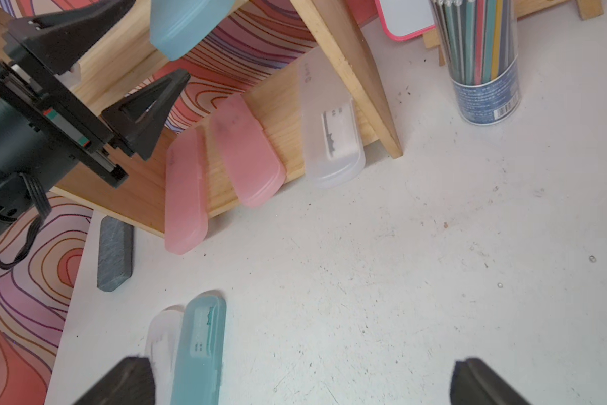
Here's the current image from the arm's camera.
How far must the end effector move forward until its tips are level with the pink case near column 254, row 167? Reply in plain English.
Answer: In the gripper's forward direction, the gap from the tips to the pink case near column 254, row 167 measures 0.375 m.
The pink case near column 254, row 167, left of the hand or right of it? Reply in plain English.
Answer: To center on the pink case near column 254, row 167, the arm must translate left.
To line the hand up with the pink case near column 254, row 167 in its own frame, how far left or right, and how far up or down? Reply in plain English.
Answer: To center the pink case near column 254, row 167 on the tool axis, the gripper moves 0.078 m left and 0.105 m down.
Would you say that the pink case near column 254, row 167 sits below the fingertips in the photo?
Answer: No.
